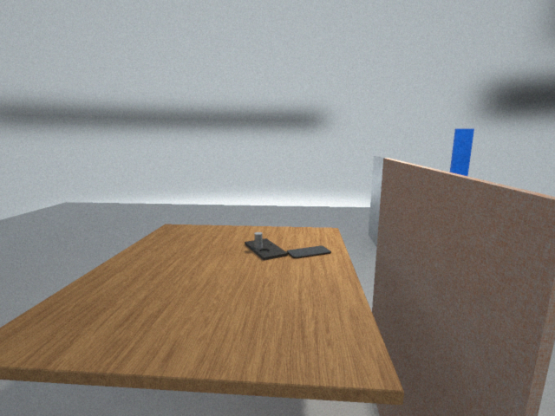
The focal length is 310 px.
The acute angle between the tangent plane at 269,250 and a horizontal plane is 3 deg.
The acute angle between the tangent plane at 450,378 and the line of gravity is 0 deg.
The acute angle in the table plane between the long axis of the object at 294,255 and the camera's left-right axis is 21 deg.
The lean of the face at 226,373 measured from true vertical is 90 deg.
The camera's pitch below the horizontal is 13 deg.
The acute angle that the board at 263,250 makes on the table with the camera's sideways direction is 63 deg.
